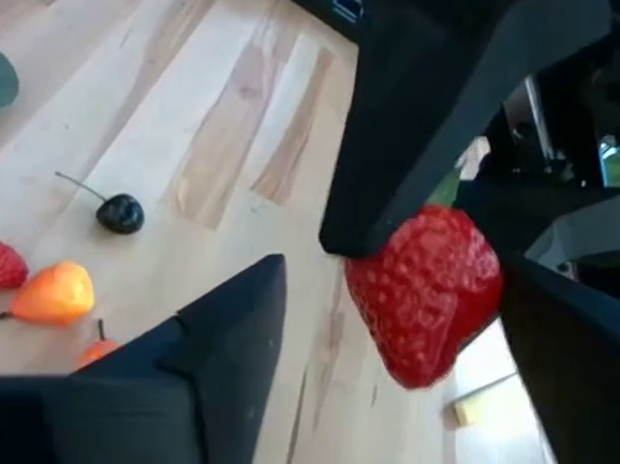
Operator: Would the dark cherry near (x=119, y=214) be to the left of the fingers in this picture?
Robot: Yes.
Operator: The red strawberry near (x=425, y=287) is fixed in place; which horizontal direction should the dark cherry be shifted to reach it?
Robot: Right.
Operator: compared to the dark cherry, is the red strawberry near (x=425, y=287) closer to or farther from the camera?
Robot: Closer.
